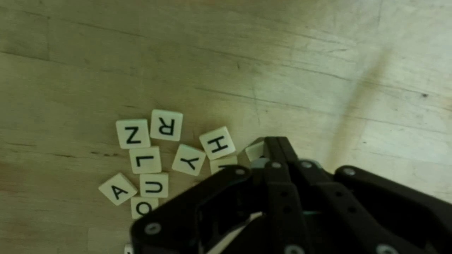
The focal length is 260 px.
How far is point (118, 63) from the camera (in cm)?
15.0
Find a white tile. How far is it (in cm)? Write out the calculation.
Position in the image: (215, 139)
Endpoints: (204, 148), (231, 138)
Size in the image = sqrt((231 - 204)**2 + (148 - 138)**2) = 29 px
True size ~ 1.9 cm
Distance from the camera = focal length * true size / size in the image = 260 * 1.9 / 29 = 17.0 cm
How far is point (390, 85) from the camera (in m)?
0.165
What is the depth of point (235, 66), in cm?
15.5
